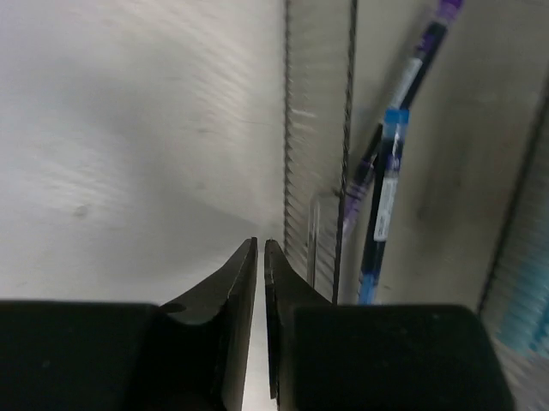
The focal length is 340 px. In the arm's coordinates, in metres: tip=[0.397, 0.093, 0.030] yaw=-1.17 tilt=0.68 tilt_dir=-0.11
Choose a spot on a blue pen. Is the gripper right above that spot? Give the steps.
Blue pen: pixel (395, 123)
Going straight down, the gripper lands at: (250, 236)
Gap right in the picture ≈ 0.060 m
Gap up in the picture ≈ 0.053 m
Picture right, in the arm's axes = (cos(yaw), sin(yaw)) = (cos(-1.17), sin(-1.17)) = (0.390, -0.921)
Picture up, in the arm's axes = (-sin(yaw), cos(yaw)) = (0.921, 0.390)
Move = gap right · picture right + gap up · picture up = 0.060 · (0.390, -0.921) + 0.053 · (0.921, 0.390) = (0.072, -0.035) m
New position = tip + move = (0.397, 0.093) + (0.072, -0.035) = (0.469, 0.058) m
Distance to move = √(0.072² + (-0.035)²) = 0.080 m
Lined up (within 0.02 m)? 0.080 ≥ 0.02, so no
